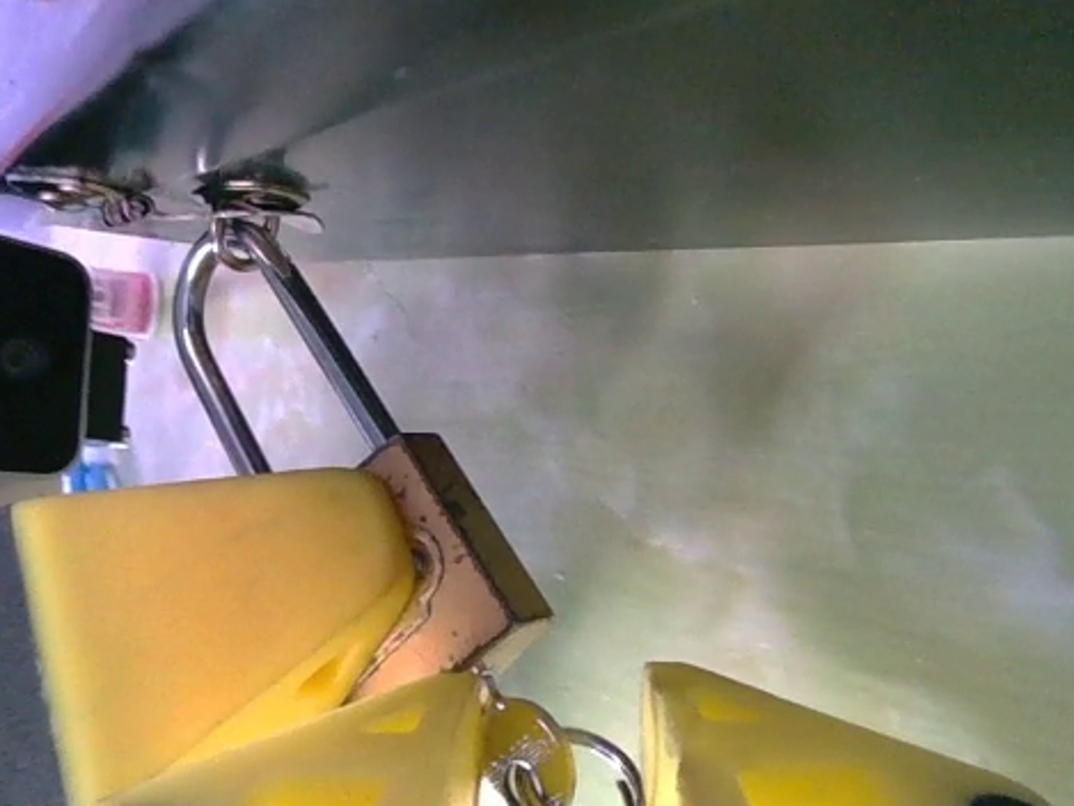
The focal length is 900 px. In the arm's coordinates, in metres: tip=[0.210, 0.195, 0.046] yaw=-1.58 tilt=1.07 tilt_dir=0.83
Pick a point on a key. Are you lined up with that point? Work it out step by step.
Key: pixel (541, 745)
Spot straight below the gripper: (782, 674)
Gap right in the picture ≈ 0.000 m
Gap up in the picture ≈ -0.003 m
Picture right, in the arm's axes = (cos(yaw), sin(yaw)) = (cos(-1.58), sin(-1.58)) = (-0.009, -1.000)
Picture up, in the arm's axes = (-sin(yaw), cos(yaw)) = (1.000, -0.009)
Move = gap right × picture right + gap up × picture up = 0.000 × (-0.009, -1.000) + (-0.003) × (1.000, -0.009) = (-0.003, 0.000) m
New position = tip + move = (0.210, 0.195) + (-0.003, 0.000) = (0.207, 0.195) m
Distance to move = √((-0.003)² + 0.000²) = 0.003 m
Lined up (within 0.02 m)? 0.003 < 0.02, so yes
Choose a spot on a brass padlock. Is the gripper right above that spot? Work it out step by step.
Brass padlock: pixel (463, 548)
Spot straight below the gripper: (782, 674)
Gap right in the picture ≈ -0.002 m
Gap up in the picture ≈ 0.017 m
Picture right, in the arm's axes = (cos(yaw), sin(yaw)) = (cos(-1.58), sin(-1.58)) = (-0.009, -1.000)
Picture up, in the arm's axes = (-sin(yaw), cos(yaw)) = (1.000, -0.009)
Move = gap right × picture right + gap up × picture up = -0.002 × (-0.009, -1.000) + 0.017 × (1.000, -0.009) = (0.017, 0.002) m
New position = tip + move = (0.210, 0.195) + (0.017, 0.002) = (0.227, 0.197) m
Distance to move = √(0.017² + 0.002²) = 0.017 m
Lined up (within 0.02 m)? 0.017 < 0.02, so yes
